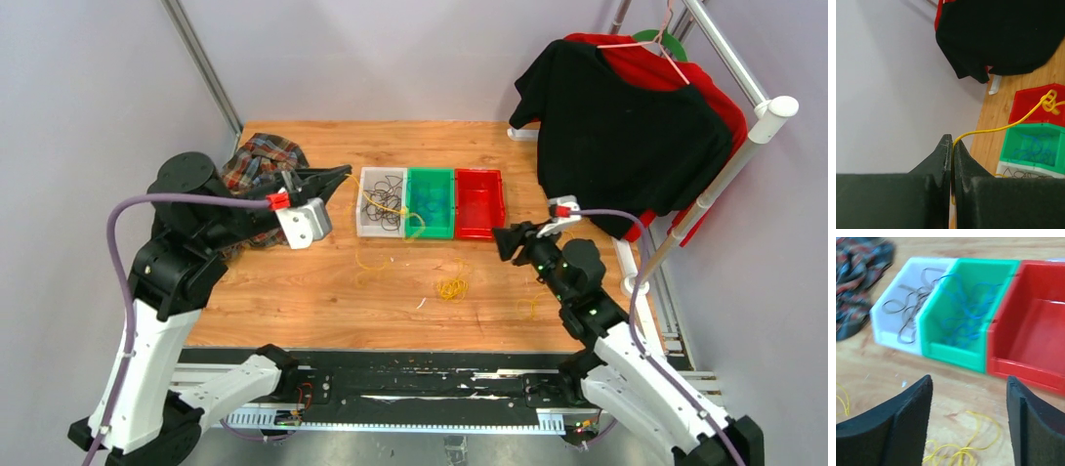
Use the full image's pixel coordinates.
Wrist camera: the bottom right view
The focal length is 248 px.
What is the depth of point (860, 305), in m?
0.571
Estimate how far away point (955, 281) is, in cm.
42.9
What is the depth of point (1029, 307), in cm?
42.5
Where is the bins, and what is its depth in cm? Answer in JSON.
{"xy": [953, 353], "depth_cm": 37.6}
